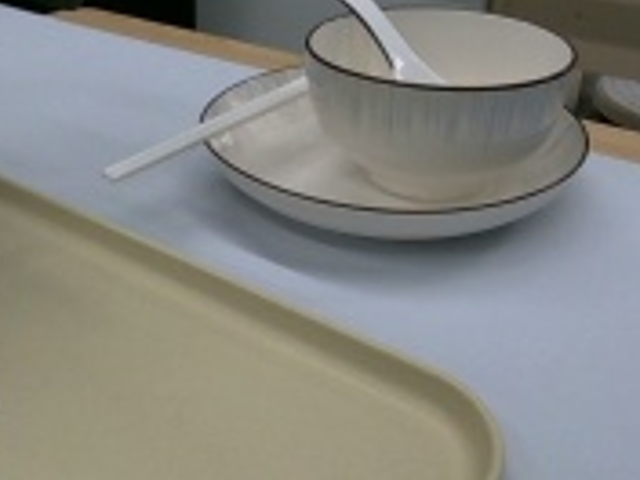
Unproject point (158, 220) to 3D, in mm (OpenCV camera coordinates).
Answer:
(-73, -9, 351)

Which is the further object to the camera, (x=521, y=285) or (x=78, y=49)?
(x=78, y=49)

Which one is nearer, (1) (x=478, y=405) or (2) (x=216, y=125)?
(1) (x=478, y=405)

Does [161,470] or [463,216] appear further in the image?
[463,216]

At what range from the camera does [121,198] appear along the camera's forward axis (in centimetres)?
36.9

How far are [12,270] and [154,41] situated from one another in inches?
14.94

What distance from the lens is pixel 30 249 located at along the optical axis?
1.051 ft

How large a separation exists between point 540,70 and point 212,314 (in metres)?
0.18

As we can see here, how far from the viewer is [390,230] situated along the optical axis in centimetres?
30.7

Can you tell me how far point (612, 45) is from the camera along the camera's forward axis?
4.467ft

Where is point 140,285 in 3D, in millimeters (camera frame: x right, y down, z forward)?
(-69, 17, 300)

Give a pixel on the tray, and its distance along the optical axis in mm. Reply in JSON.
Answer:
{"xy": [56, 387], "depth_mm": 251}

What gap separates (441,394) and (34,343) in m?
0.14

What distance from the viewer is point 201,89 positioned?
49.9 centimetres

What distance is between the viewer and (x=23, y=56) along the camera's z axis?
0.55 m

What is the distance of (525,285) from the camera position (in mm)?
312

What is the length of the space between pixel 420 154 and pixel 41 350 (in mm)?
162

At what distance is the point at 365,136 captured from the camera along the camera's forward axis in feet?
1.06
